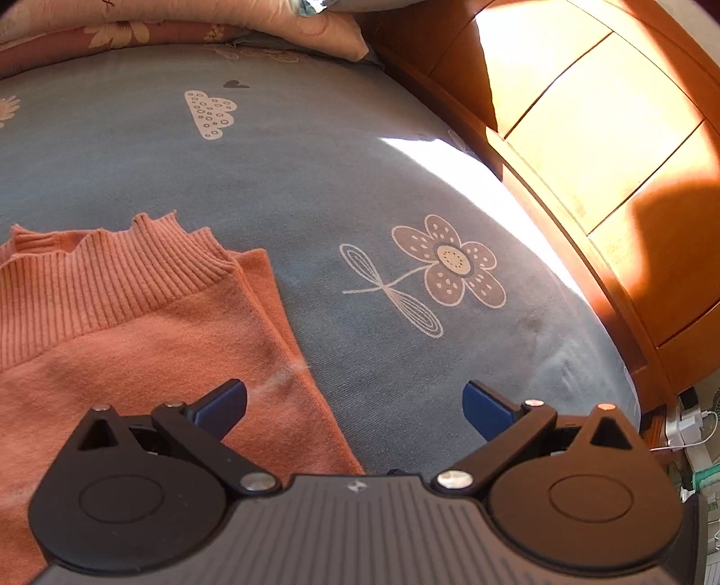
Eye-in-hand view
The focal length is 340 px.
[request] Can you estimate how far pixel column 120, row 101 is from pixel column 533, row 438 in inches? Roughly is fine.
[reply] 20
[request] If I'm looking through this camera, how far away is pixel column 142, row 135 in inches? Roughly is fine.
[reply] 11
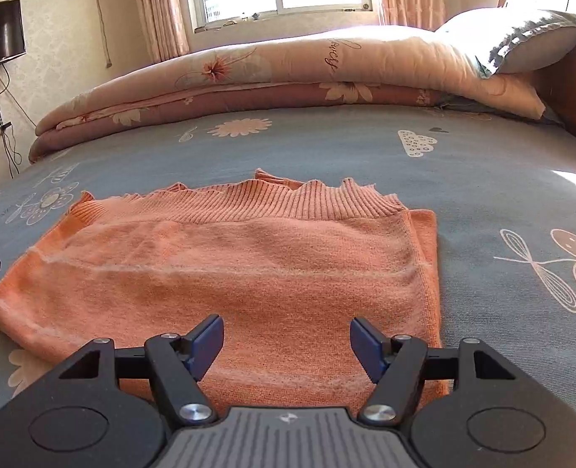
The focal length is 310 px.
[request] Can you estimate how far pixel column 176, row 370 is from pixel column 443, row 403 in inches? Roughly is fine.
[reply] 3
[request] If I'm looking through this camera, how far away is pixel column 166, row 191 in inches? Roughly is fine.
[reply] 16
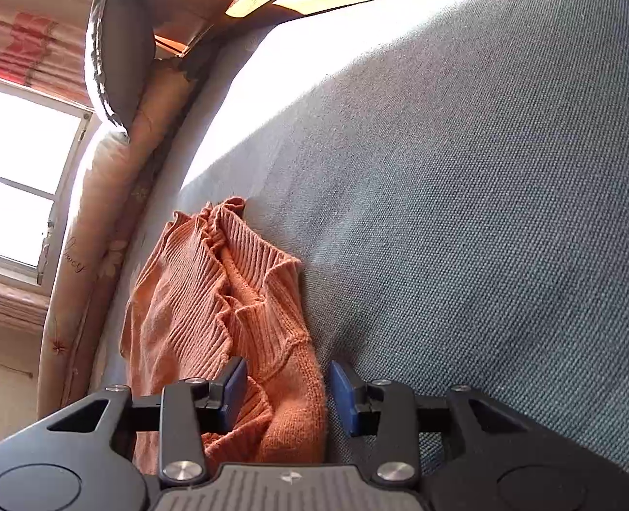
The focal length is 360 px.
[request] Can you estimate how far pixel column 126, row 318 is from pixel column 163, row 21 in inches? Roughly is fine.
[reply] 29
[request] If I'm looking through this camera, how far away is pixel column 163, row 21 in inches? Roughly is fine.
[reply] 28
